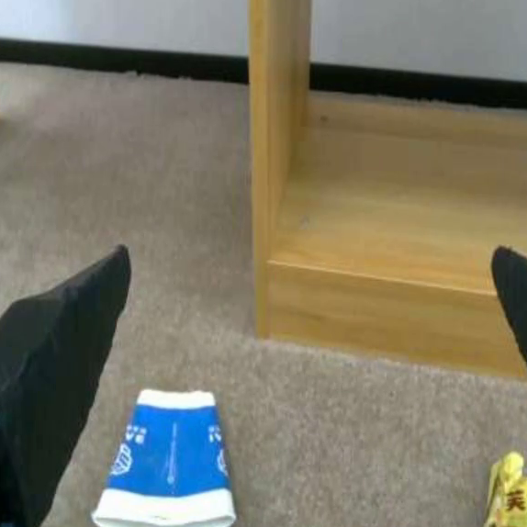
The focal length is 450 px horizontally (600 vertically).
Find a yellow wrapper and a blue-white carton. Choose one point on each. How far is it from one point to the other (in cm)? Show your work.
Yellow wrapper: at (515, 509), depth ≈ 39.6 cm
Blue-white carton: at (166, 467), depth ≈ 42.1 cm
Difference across the image ≈ 32.1 cm
Depth difference = 42.1 - 39.6 = 2.5 cm
Straight-line distance = √(difference across the image² + depth difference²) = √(32.1² + 2.5²) = 32.2 cm
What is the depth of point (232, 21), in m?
1.02
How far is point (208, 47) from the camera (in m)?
1.06
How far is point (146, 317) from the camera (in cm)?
58.1
